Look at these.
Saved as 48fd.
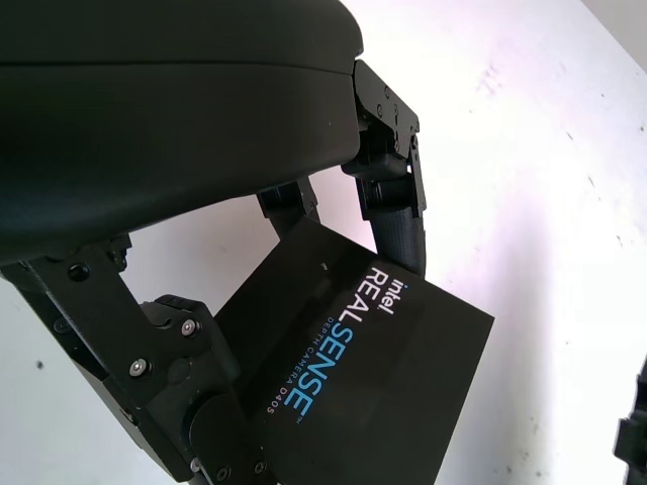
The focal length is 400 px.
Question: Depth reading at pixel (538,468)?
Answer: Pixel (538,468) sits about 0.274 m away.

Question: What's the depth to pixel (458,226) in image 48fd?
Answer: Roughly 0.304 m.

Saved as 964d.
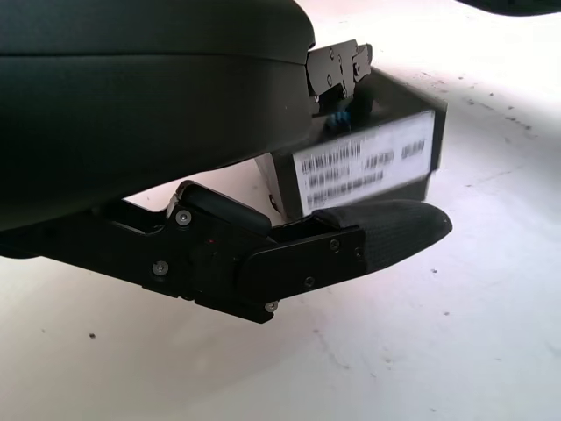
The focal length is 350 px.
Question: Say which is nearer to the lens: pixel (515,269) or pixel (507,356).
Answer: That would be pixel (507,356).

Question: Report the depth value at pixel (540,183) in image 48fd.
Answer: I'd estimate 0.346 m.

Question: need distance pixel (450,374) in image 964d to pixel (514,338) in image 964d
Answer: That's roughly 0.031 m.

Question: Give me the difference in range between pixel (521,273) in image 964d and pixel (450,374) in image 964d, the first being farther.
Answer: Something like 0.023 m.

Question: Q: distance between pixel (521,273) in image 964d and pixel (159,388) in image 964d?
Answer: 0.166 m or so.

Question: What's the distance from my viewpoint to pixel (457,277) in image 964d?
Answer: Its depth is about 0.157 m.

